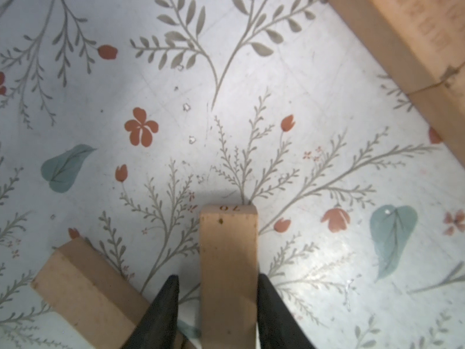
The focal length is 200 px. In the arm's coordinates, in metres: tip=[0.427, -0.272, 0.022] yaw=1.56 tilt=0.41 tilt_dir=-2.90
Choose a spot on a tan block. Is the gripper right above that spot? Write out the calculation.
Tan block: pixel (227, 241)
Where the gripper would land: (215, 284)
Offset right in the image: about 0.007 m
Offset up in the image: about 0.025 m
Image right, in the arm's axes = (cos(yaw), sin(yaw)) = (cos(1.56), sin(1.56)) = (0.011, 1.000)
Image up, in the arm's axes = (-sin(yaw), cos(yaw)) = (-1.000, 0.011)
Move = offset right * image right + offset up * image up = 0.007 * (0.011, 1.000) + 0.025 * (-1.000, 0.011) = (-0.025, 0.007) m
New position = tip + move = (0.427, -0.272) + (-0.025, 0.007) = (0.402, -0.265) m
Length of the move = sqrt((-0.025)^2 + 0.007^2) = 0.026 m
Lined up (within 0.02 m)? 0.026 >= 0.02, so no
